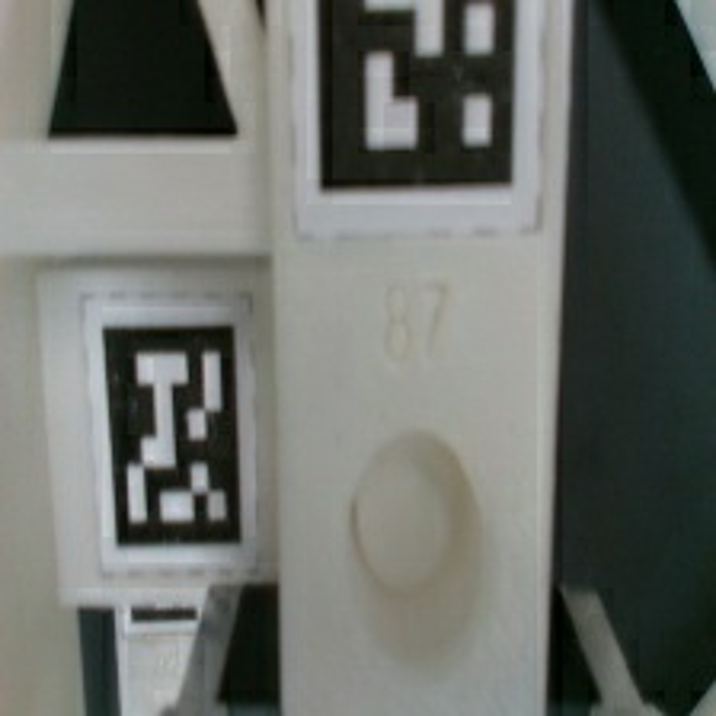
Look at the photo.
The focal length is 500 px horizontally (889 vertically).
- What's the depth of the point at (669, 94) in this frame in cm? Roughly is fine.
- 17 centimeters
- what is distance of the point at (669, 525) to the camera
Answer in cm. Roughly is fine.
- 19 centimeters
- What is the Euclidean distance between the point at (557, 541) and the point at (653, 362) in cm? Roughly is fine.
- 5 centimeters
- Check: the point at (592, 218) nearer than 10 centimeters to camera?
- No
